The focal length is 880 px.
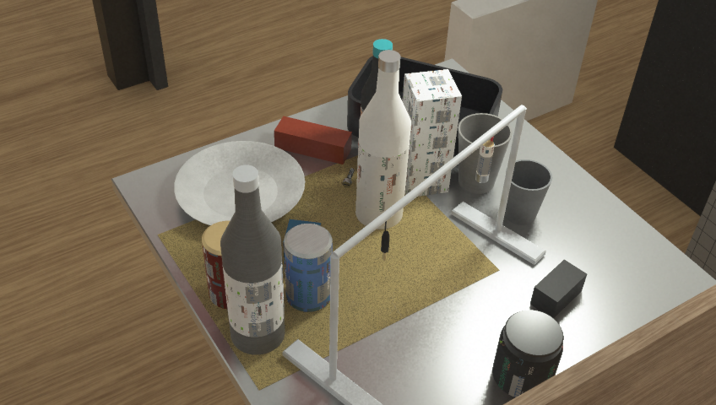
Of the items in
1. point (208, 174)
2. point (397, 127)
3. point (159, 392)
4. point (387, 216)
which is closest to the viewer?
point (387, 216)

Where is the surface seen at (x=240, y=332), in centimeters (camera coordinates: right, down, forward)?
(-15.8, 17.4, 117.6)

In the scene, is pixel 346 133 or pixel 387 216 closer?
pixel 387 216

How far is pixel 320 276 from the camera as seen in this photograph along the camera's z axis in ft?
3.965

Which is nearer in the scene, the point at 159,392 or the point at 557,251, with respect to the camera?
the point at 557,251

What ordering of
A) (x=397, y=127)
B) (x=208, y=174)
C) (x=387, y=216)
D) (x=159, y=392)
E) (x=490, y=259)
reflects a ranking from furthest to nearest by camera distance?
1. (x=159, y=392)
2. (x=208, y=174)
3. (x=490, y=259)
4. (x=397, y=127)
5. (x=387, y=216)

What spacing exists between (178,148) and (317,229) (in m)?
1.810

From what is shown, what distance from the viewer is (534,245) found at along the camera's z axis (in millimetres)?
1352

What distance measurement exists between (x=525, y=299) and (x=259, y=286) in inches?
16.38

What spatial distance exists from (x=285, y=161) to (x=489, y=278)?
0.394m

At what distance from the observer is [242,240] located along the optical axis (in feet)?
3.490

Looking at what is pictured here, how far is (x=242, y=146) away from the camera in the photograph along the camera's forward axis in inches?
58.57

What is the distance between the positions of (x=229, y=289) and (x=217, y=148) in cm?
41.1

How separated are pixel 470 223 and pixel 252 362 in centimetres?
41.9

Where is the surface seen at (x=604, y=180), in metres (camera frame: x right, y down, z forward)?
(0.806, -0.071, 2.873)

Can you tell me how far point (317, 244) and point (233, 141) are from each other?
0.376m

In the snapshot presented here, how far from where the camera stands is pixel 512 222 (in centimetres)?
140.6

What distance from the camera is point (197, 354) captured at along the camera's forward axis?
2325 mm

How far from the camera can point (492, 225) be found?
1.381m

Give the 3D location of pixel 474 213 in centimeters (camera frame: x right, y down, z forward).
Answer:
(18.5, 1.8, 139.9)

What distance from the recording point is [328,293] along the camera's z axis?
4.112ft

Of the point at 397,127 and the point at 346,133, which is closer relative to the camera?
the point at 397,127

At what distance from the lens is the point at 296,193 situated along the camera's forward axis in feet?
4.619
